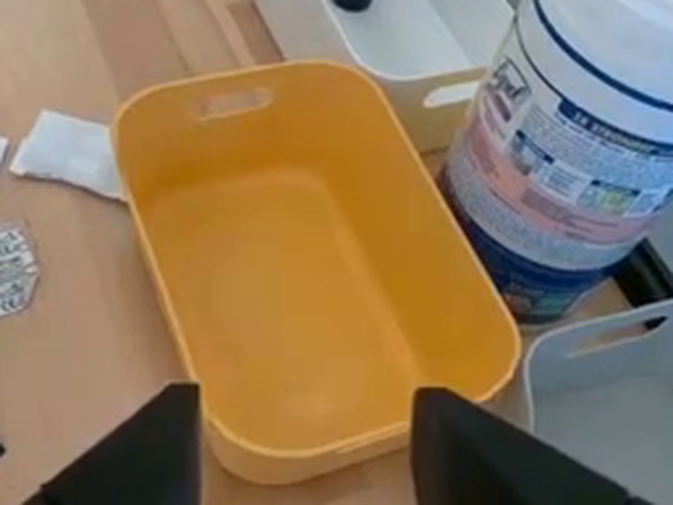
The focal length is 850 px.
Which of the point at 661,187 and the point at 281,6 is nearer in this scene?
the point at 661,187

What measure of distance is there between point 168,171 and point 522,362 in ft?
0.701

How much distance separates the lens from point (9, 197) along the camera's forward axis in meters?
0.460

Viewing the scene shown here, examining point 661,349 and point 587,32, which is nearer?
point 587,32

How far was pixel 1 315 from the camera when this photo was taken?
16.52 inches

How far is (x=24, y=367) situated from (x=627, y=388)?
317mm

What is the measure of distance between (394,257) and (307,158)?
8.3cm

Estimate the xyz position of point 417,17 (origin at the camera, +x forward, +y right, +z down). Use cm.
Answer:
(61.0, 5.4, -16.4)

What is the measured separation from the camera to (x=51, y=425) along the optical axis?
395 millimetres

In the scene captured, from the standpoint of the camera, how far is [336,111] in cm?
46.9

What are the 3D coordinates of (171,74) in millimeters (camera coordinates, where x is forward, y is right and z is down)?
(538, -106, -113)

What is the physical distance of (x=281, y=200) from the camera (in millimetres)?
494

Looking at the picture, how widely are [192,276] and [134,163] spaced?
6.8 cm

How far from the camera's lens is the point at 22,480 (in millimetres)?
378

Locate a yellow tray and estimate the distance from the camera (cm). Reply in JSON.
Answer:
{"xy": [294, 286], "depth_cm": 46.5}

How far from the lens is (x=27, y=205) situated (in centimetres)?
46.0

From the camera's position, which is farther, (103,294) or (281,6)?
(281,6)

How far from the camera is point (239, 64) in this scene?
0.555 m
